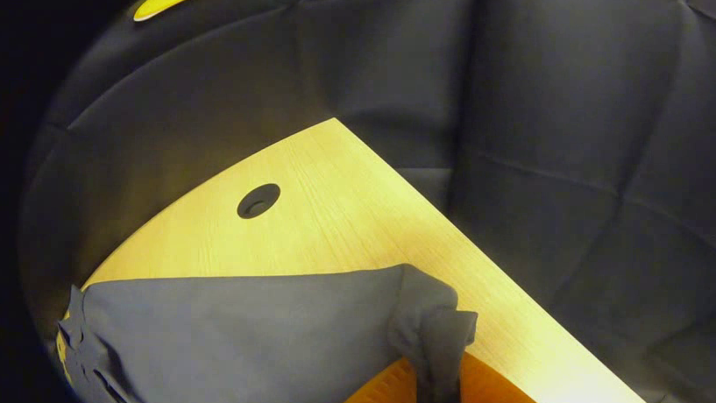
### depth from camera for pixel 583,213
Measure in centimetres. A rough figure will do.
Its depth is about 34 centimeters.

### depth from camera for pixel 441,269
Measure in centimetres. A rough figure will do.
Its depth is about 20 centimeters.

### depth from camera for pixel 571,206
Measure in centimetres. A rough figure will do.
Its depth is about 35 centimeters.

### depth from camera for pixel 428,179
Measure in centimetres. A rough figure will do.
Its depth is about 53 centimeters.

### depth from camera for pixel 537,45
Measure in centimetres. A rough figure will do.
Its depth is about 26 centimeters.

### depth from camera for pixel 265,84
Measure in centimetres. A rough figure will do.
Its depth is about 32 centimeters.

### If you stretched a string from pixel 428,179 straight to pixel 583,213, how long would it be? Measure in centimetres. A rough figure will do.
About 29 centimeters apart.

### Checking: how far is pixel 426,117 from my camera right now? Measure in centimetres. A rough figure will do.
45 centimeters or so.

